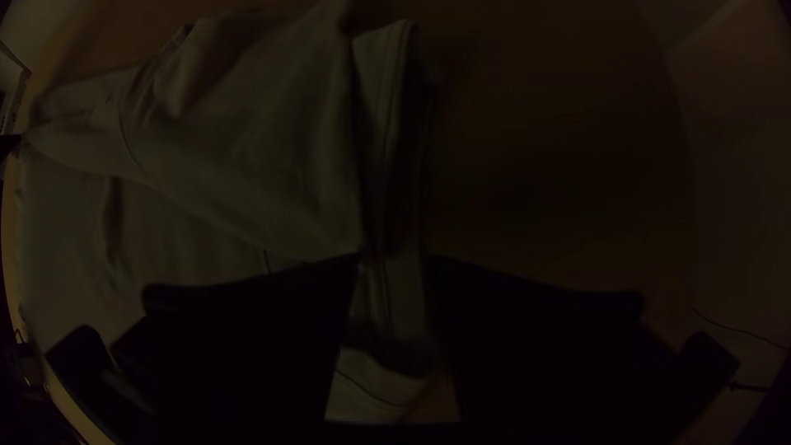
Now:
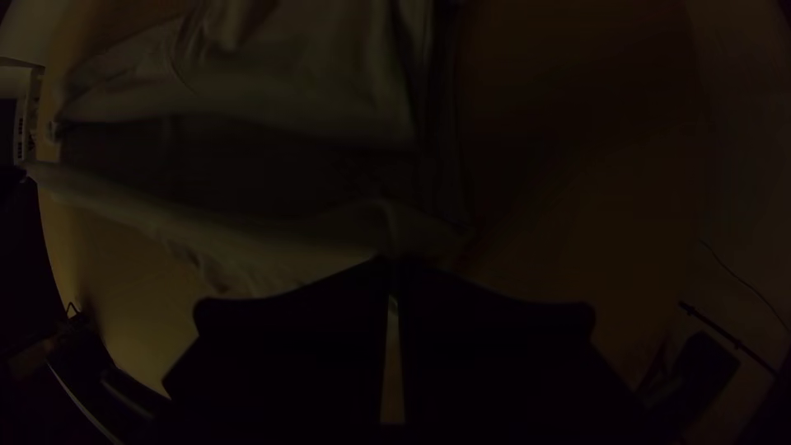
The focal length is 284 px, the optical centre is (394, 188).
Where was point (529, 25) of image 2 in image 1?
[515, 116]
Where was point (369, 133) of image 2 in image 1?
[314, 251]
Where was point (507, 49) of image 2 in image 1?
[489, 145]
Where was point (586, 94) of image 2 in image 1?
[577, 192]
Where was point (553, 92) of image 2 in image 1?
[541, 194]
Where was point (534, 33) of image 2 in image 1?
[521, 124]
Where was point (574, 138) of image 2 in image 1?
[564, 246]
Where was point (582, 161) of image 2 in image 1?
[571, 270]
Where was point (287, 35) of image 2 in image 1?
[231, 114]
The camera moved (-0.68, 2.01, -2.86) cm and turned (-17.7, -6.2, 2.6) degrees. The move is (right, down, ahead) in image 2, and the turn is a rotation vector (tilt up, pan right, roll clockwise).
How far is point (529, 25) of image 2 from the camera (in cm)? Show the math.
In image 1: (515, 116)
Lens distortion: too large to triangulate
Depth ≈ 15.8 cm
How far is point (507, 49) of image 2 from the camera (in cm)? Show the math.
In image 1: (489, 145)
Lens distortion: too large to triangulate
Depth ≈ 16.2 cm
